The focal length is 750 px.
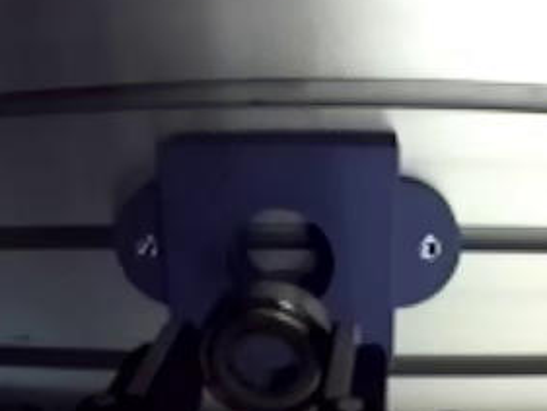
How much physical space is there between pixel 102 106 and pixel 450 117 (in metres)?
0.120

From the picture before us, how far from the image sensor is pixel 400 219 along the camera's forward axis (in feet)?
0.787

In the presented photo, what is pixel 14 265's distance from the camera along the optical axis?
275mm

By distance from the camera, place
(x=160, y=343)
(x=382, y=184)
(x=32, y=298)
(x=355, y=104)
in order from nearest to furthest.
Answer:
1. (x=160, y=343)
2. (x=382, y=184)
3. (x=355, y=104)
4. (x=32, y=298)

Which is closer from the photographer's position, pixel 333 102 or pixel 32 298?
pixel 333 102

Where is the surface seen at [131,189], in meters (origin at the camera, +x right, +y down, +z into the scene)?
(-0.050, -0.006, 0.260)

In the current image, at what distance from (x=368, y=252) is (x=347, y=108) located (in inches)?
1.93

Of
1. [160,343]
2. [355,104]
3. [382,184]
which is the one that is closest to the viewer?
[160,343]

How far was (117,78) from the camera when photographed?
0.820ft

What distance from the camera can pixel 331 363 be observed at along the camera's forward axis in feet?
0.506

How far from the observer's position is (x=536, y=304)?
255mm

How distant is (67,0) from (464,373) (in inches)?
7.75

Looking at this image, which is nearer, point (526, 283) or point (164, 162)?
point (164, 162)

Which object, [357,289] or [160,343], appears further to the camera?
[357,289]

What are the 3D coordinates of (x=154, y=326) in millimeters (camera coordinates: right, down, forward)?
(-45, 44, 275)

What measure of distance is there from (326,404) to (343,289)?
10.5 cm

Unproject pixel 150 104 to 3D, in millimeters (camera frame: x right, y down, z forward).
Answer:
(-43, -35, 256)

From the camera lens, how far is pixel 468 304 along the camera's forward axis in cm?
25.8

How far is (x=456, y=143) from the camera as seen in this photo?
0.243 m

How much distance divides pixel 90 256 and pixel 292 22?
4.36 inches

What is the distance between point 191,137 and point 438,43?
8.5 centimetres

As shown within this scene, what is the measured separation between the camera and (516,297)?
255 millimetres

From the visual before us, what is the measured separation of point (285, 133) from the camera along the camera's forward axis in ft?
0.788
